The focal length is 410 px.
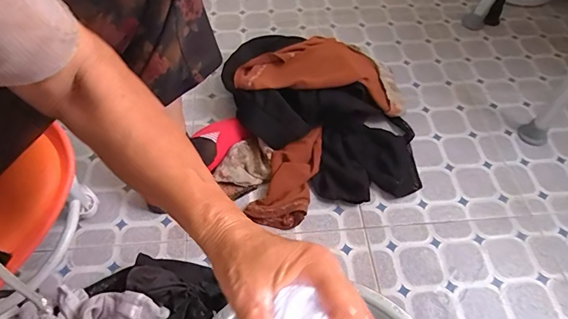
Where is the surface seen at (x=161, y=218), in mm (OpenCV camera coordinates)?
(-211, 101, 700)

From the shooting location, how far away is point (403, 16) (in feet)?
3.466

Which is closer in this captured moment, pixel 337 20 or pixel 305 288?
pixel 305 288

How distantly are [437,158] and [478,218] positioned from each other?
14.0 cm

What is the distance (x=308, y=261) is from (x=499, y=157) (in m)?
0.663

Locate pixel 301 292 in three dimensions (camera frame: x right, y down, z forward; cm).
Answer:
(1.1, 8.4, 25.9)

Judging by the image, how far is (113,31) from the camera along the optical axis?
0.437 meters

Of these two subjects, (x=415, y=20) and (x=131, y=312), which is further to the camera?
(x=415, y=20)

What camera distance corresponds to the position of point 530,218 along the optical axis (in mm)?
714

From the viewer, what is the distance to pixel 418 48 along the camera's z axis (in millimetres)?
991

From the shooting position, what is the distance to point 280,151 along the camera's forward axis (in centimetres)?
74.8

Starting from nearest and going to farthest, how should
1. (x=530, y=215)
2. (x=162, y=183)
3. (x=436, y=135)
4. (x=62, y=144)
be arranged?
(x=162, y=183)
(x=62, y=144)
(x=530, y=215)
(x=436, y=135)

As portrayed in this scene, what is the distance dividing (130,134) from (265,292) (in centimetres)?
17.1

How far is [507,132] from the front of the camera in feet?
2.712

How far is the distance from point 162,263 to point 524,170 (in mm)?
672

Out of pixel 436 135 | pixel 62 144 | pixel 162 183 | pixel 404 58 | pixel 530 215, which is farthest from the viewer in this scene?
pixel 404 58

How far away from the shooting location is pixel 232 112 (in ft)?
2.839

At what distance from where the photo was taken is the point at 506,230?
69.8 centimetres

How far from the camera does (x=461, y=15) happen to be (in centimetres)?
106.0

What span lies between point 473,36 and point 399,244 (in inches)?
24.88

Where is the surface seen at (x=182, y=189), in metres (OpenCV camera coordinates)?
(-0.079, 0.023, 0.317)

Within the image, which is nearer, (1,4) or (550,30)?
(1,4)

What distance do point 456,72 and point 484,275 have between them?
491mm
